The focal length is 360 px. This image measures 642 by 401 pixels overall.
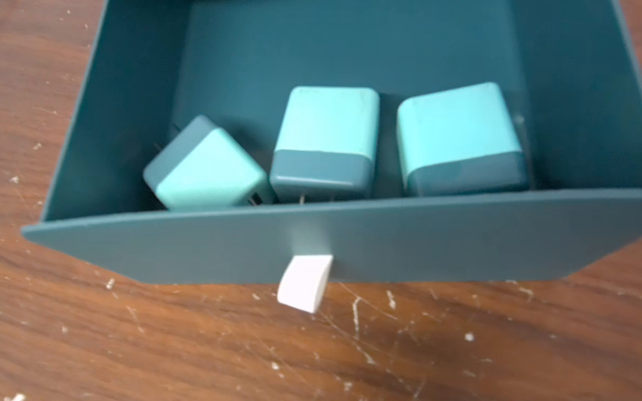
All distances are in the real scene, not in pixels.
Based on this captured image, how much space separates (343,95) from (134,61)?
0.104 metres

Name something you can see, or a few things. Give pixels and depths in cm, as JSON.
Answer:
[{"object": "white handle", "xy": [303, 283], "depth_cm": 12.0}]

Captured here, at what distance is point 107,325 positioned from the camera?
0.165 m

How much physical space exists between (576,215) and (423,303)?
2.67 inches

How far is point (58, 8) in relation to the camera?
0.974ft

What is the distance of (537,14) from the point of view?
6.94 inches

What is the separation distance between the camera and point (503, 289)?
151mm

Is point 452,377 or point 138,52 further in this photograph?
point 138,52

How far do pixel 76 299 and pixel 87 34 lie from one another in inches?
7.91

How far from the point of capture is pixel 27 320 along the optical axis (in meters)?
0.171

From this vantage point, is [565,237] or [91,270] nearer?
[565,237]

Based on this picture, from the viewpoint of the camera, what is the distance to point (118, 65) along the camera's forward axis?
16.7 cm

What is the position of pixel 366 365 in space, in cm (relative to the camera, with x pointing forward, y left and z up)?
(14.3, -1.8, -6.3)

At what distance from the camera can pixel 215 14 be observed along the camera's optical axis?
22.9cm

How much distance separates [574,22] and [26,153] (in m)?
0.297

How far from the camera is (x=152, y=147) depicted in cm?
18.4

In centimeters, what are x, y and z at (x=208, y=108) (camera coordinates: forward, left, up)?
(20.4, 6.4, 4.8)

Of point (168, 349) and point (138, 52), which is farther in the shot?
point (138, 52)
